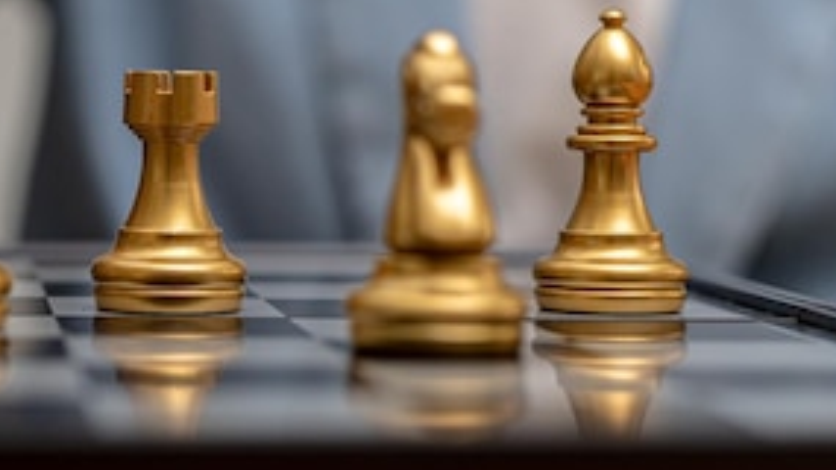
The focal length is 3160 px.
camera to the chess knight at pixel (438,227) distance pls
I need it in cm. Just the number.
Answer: 54.3
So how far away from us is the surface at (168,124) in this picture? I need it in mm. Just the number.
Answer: 629
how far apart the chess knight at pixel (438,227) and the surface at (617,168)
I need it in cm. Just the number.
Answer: 10.5
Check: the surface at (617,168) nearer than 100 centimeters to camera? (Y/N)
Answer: Y.
